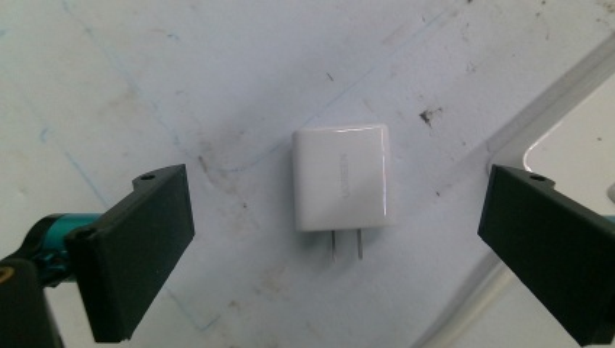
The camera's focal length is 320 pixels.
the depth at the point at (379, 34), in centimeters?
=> 18
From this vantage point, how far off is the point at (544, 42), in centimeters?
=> 18
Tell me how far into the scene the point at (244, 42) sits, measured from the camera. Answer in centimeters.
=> 18
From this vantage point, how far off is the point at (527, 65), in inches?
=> 7
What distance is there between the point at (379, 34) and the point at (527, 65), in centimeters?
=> 9
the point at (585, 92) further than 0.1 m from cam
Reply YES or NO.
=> YES.
